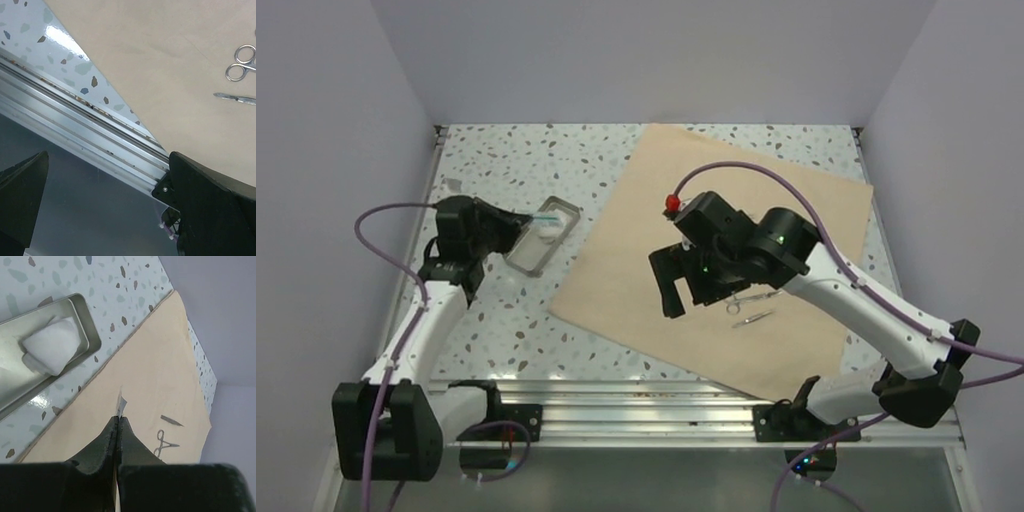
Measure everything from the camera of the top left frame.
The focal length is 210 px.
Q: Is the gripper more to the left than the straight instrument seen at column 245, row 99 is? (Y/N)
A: Y
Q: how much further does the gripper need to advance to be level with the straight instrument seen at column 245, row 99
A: 16.6 cm
